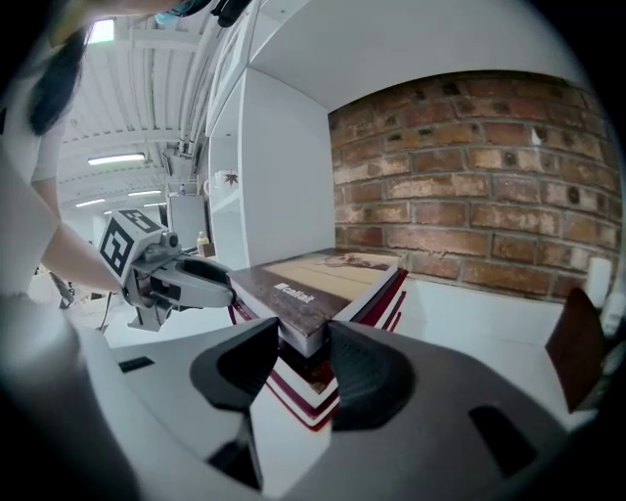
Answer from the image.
Measured from the camera, the farther of the spot at column 360, row 297 and the spot at column 205, row 252 is the spot at column 205, row 252.
In camera coordinates, the spot at column 286, row 342 has a depth of 0.101 m.
The Euclidean distance from the spot at column 288, row 236 to the spot at column 286, row 342 measures 0.188 m.
In this photo, of the spot at column 288, row 236 and the spot at column 337, row 268, the one closer to the camera is the spot at column 337, row 268.
Relative to the camera, the spot at column 390, row 334 sits at a depth of 0.070 m.
The 3D distance between the spot at column 337, row 268 and the spot at column 360, row 297 comes to 0.050 m.
The distance between the lens and the spot at column 298, row 210 is 0.273 m.
